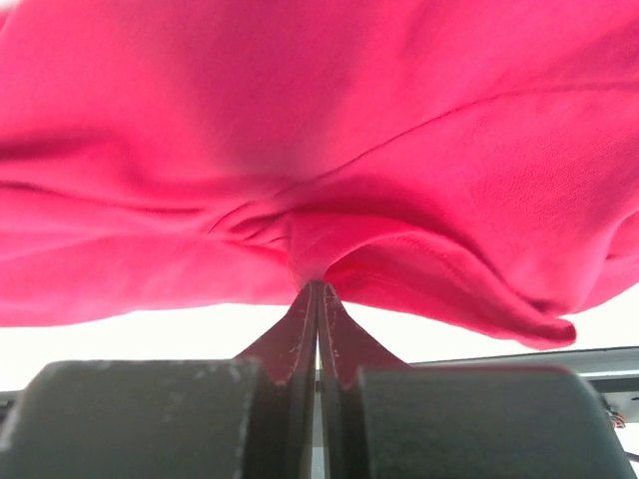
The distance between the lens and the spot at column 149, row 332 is 263 millimetres.
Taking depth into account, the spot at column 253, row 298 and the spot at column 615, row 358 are 267 millimetres apart.
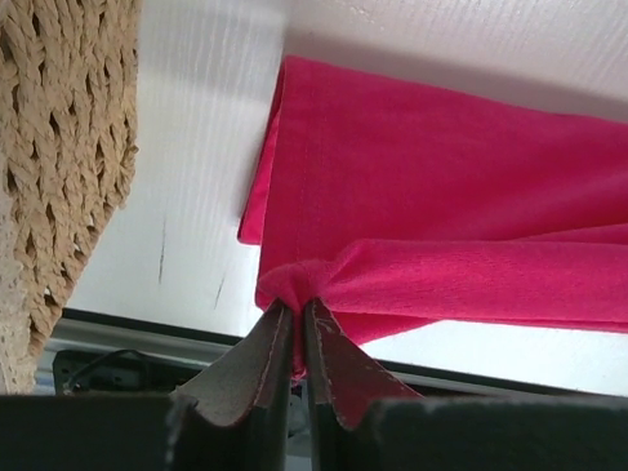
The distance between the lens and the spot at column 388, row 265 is 156 millimetres.
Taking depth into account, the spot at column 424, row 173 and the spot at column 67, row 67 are 150 millimetres apart.
